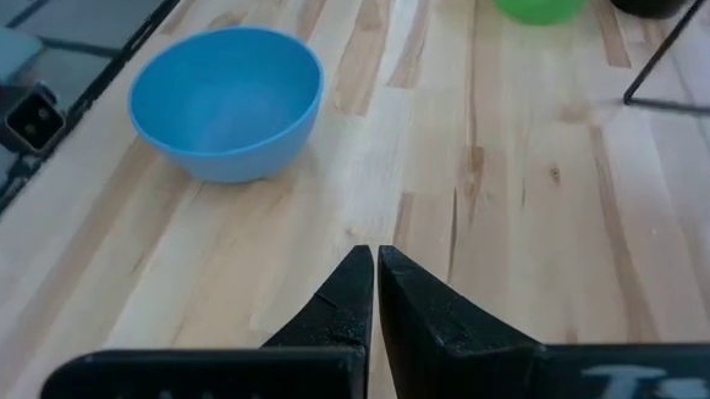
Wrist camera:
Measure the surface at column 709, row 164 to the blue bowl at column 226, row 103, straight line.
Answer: 435 mm
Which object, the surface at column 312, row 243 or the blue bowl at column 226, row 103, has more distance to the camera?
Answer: the blue bowl at column 226, row 103
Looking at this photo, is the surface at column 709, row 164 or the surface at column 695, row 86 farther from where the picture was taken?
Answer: the surface at column 695, row 86
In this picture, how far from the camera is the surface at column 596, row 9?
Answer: 501 mm
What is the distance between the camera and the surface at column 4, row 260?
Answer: 294 mm
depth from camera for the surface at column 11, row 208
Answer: 322 mm
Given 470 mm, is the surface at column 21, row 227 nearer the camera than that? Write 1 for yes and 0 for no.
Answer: 1
